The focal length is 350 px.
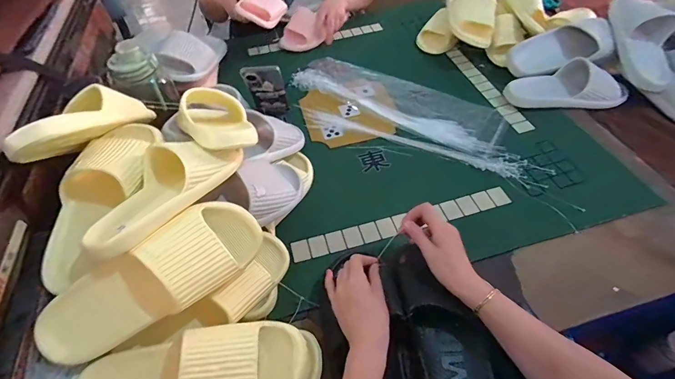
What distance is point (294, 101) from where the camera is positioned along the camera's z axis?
2.793 feet

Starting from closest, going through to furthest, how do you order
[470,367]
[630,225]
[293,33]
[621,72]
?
[470,367], [630,225], [621,72], [293,33]

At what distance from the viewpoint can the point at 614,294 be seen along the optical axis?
20.44 inches

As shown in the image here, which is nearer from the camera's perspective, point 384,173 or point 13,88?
point 13,88

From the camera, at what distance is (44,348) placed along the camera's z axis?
0.382 meters

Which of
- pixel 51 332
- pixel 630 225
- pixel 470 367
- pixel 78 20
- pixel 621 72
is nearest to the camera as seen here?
pixel 51 332

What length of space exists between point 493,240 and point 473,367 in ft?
0.735

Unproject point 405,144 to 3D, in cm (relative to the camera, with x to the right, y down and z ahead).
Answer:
(14.3, -9.3, 72.4)

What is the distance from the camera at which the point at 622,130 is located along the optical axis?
29.70 inches

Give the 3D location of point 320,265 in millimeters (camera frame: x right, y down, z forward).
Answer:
(-28, 125, 570)

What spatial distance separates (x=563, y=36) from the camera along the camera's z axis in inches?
32.38

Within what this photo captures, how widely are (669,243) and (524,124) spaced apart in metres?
0.326

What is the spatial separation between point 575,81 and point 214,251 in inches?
33.40

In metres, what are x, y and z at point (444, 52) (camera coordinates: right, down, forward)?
(0.291, -0.373, 0.943)

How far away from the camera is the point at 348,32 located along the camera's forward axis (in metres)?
1.049

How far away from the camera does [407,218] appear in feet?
1.637

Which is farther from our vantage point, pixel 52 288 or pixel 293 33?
pixel 293 33

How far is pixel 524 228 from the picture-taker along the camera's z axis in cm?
59.5

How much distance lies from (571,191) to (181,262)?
0.650 metres

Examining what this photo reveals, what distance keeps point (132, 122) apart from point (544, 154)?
0.734 m

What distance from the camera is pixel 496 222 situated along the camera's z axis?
0.606m

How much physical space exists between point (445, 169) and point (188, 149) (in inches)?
18.57

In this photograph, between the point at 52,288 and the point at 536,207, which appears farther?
the point at 536,207
